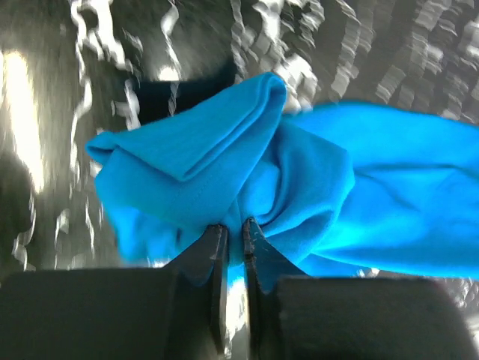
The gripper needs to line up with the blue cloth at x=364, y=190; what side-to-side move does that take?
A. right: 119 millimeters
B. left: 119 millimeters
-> A
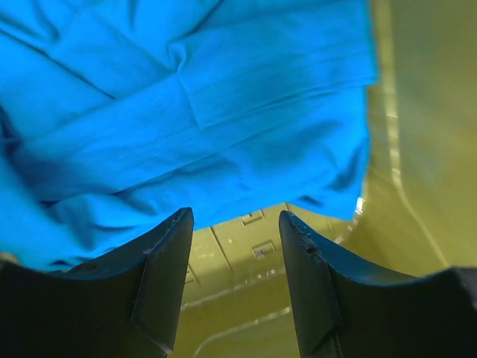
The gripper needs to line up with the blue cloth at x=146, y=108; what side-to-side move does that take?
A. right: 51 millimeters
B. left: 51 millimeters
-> B
